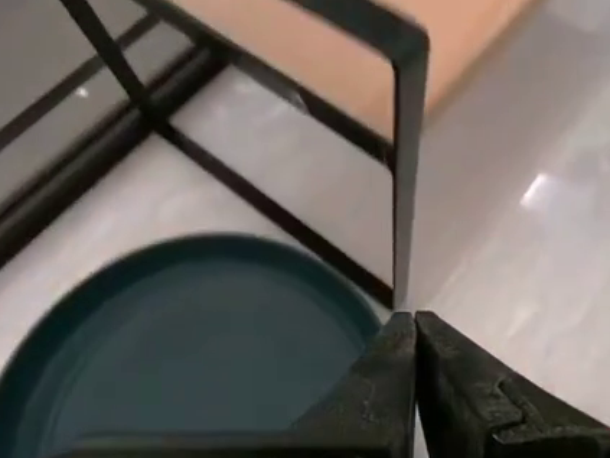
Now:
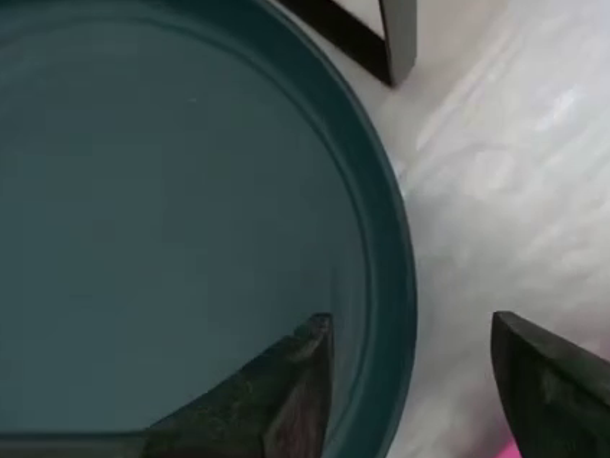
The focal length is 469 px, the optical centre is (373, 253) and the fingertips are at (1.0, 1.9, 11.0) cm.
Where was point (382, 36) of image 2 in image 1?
[391, 286]
